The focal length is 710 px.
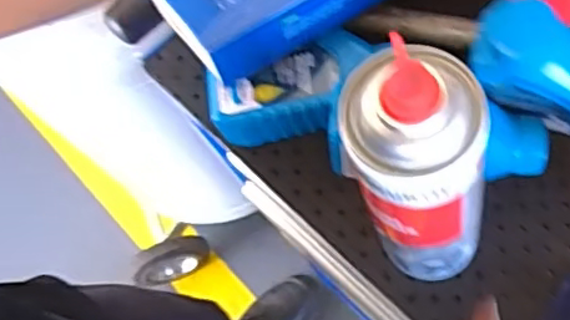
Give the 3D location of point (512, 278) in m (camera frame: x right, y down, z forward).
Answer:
(0.152, 0.080, 0.458)

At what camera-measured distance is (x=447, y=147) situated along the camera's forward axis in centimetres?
29.1

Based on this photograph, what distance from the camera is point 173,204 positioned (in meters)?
1.37

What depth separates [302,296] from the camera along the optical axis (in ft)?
4.47

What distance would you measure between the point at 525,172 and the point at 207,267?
1.07 m

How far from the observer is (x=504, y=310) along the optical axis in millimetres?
456

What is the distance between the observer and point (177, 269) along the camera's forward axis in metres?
1.41

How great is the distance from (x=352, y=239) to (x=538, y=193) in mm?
132

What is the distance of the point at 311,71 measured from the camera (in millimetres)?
491

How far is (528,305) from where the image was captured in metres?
0.45

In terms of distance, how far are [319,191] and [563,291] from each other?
180 millimetres

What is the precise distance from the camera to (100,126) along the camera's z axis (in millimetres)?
1185

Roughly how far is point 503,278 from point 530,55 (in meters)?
0.16

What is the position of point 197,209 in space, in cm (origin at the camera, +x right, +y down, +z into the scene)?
(-15.6, 9.3, 137.4)

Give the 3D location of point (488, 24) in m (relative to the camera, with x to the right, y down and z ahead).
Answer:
(0.111, -0.075, 0.374)

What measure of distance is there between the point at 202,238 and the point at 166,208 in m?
0.10

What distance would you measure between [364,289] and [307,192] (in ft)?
0.71

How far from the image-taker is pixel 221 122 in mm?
498
